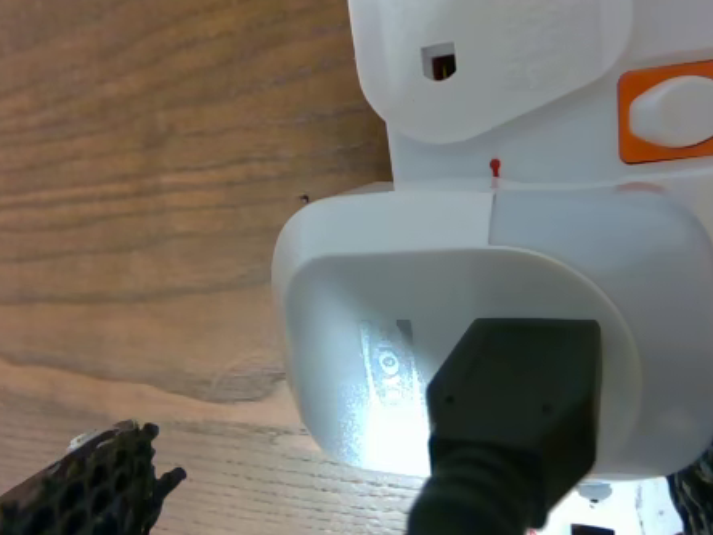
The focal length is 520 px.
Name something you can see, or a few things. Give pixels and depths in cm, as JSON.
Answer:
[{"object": "orange switch", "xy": [686, 108], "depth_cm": 8.3}, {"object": "white adapter", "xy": [501, 294], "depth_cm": 6.8}, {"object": "black plug", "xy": [517, 394], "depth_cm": 4.8}]

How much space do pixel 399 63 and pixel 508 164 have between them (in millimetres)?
27

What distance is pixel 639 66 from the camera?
82 millimetres

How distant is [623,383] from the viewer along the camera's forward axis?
6.5 centimetres

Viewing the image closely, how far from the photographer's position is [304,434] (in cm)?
16.8

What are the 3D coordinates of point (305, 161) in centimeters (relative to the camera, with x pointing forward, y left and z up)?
(14.2, 1.4, 2.9)

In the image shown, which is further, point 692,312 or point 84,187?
point 84,187

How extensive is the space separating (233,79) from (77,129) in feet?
0.204

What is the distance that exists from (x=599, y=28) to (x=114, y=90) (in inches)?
5.47

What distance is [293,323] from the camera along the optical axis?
0.086m

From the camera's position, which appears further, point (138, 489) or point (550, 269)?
point (138, 489)

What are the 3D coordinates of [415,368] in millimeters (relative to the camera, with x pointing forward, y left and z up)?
(78, -9, -15)

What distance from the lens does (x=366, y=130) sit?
0.437 feet

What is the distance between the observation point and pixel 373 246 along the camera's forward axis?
0.076 meters

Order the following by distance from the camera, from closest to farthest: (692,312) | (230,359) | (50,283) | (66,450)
(692,312) → (230,359) → (50,283) → (66,450)

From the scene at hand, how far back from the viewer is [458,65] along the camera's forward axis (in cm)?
9.1

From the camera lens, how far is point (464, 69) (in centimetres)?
9.1

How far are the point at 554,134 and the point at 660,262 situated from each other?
0.034 meters
